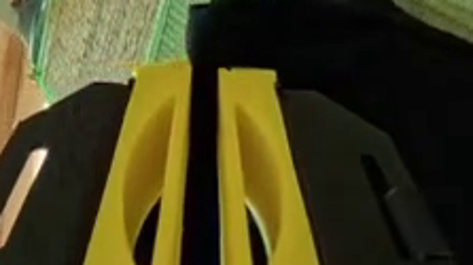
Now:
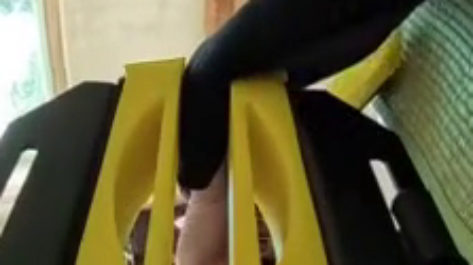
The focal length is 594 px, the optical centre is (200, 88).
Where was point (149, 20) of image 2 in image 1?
out of view
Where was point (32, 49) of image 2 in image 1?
out of view
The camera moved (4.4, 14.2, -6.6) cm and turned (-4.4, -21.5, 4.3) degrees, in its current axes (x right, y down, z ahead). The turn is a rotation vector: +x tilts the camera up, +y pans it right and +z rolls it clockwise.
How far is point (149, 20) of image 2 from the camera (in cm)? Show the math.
Match in image 1: out of view, so can't triangulate
Depth: about 345.0 cm
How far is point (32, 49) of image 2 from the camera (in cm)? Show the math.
Match in image 1: out of view, so can't triangulate
Depth: about 360.5 cm
